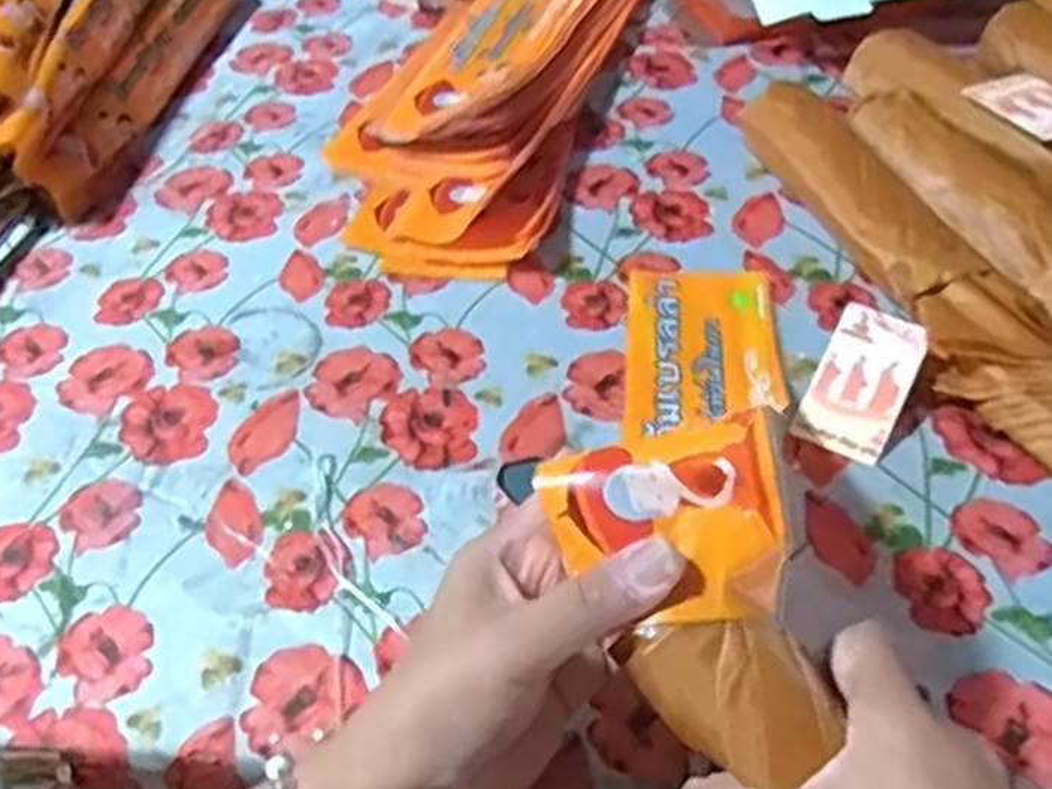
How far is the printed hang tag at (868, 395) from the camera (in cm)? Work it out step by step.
Edge pixels: (894, 316), (832, 453)
Real size ≈ 7.2 cm
Size in the image = √((894 - 832)² + (453 - 316)²) = 150 px
Focal length ≈ 930 px
Depth = focal length · real size / size in the image = 930 · 7.2 / 150 = 44.6 cm
